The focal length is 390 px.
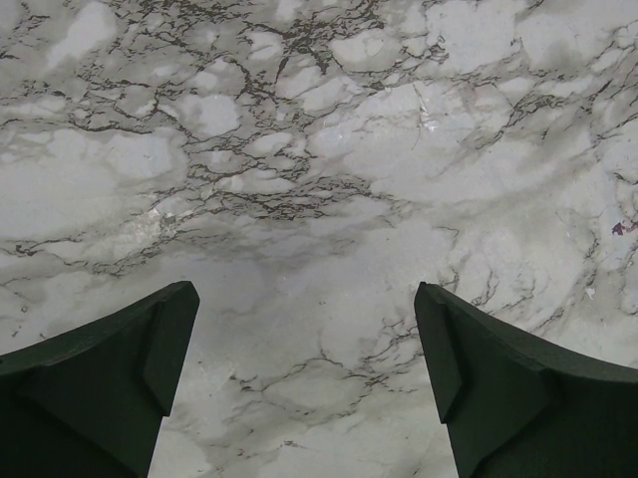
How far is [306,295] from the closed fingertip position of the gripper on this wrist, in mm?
77

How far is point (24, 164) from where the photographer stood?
0.631 feet

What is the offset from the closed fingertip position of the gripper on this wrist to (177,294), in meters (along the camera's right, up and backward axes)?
(-0.042, 0.002, 0.017)

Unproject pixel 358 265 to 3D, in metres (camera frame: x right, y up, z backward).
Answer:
(0.021, -0.013, -0.229)

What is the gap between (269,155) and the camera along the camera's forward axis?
214mm

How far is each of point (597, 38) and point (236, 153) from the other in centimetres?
23.7

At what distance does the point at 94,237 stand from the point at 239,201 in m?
0.077

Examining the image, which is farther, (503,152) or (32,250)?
(503,152)

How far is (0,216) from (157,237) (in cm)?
7.5

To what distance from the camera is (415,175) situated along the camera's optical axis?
0.230 meters

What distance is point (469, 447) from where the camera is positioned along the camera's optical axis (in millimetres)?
101

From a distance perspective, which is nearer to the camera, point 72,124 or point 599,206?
point 72,124

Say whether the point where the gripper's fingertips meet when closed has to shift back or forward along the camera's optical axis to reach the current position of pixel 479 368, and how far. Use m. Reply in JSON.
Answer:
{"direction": "back", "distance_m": 0.055}

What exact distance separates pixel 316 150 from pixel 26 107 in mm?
146

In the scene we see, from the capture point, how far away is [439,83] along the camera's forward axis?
0.746 ft

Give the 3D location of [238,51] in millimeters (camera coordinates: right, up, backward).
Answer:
(-44, 102, -206)

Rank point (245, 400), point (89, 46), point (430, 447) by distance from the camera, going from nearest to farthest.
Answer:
point (89, 46) → point (245, 400) → point (430, 447)

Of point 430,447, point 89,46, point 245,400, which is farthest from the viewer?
point 430,447

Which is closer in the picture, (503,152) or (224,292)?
(224,292)

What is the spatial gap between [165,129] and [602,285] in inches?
11.50

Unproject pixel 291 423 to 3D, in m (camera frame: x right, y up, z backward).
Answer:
(-0.018, -0.107, -0.232)

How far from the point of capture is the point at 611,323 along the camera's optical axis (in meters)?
0.267

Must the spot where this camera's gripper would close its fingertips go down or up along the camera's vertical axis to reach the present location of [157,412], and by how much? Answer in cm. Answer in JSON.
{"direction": "down", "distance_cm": 3.2}

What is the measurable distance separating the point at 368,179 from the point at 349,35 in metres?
0.080

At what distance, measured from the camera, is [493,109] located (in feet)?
0.772

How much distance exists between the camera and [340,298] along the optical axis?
0.752 ft

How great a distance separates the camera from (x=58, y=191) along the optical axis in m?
0.196
